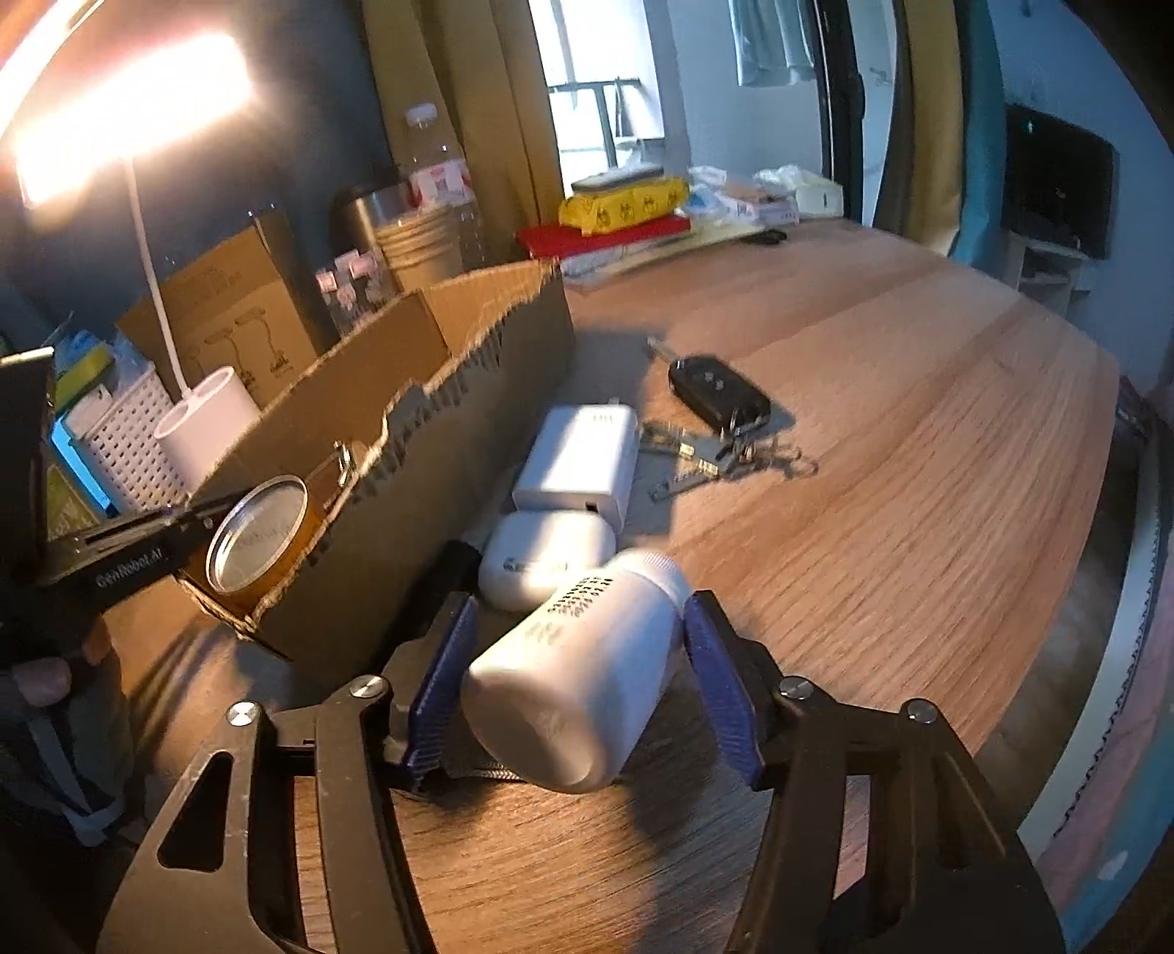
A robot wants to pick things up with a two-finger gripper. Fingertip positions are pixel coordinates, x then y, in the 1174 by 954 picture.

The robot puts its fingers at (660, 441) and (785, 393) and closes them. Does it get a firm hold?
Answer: Yes

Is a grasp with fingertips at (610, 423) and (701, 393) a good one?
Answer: No

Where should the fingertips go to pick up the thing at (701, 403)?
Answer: [[675, 423], [764, 387]]

